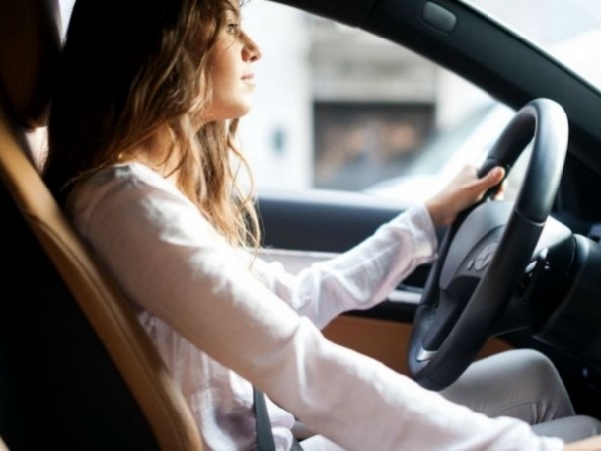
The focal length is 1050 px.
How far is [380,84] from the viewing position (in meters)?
10.9

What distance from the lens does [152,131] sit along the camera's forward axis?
119cm

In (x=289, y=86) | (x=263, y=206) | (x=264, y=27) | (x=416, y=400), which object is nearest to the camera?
(x=416, y=400)

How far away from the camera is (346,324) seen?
1.88 meters

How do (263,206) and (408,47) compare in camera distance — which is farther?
(263,206)

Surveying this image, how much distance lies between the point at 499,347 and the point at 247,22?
0.71 meters

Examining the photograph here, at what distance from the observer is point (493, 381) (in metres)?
1.47

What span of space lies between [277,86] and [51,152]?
361 inches

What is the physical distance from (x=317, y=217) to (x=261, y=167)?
6790 mm

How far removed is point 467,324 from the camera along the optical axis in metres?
1.28

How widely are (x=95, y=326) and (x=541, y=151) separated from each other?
0.56 metres

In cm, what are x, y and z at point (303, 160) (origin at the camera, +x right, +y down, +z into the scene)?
(3, -64, 1024)

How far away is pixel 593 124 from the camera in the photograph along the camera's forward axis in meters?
1.57

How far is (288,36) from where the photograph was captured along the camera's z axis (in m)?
9.76

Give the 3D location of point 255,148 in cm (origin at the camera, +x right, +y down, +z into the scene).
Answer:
(-38, -65, 882)

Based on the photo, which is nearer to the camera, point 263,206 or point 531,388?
point 531,388

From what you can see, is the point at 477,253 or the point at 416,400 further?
the point at 477,253

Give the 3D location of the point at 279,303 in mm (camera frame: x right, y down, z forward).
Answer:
(-21, 81, 1085)

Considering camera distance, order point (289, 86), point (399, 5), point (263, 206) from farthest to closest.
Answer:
1. point (289, 86)
2. point (263, 206)
3. point (399, 5)

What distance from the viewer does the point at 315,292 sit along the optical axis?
61.9 inches

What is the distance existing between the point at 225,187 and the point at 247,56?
21 cm

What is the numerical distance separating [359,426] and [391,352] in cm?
82

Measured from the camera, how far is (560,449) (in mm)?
999
